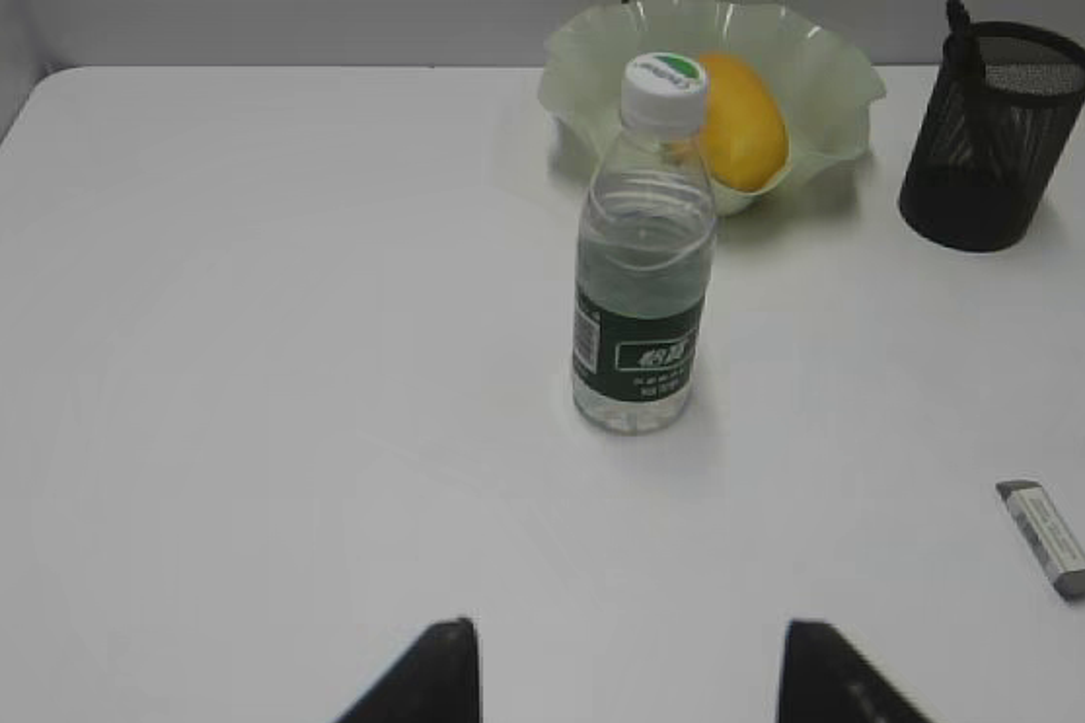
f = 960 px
In reality, the bottle at x=643, y=254 is 5.4 centimetres wide.
Of the plate at x=830, y=90 and the bottle at x=643, y=254, the one sitting further away is the plate.
From one end to the other, the bottle at x=643, y=254 is roughly 17.2 centimetres.
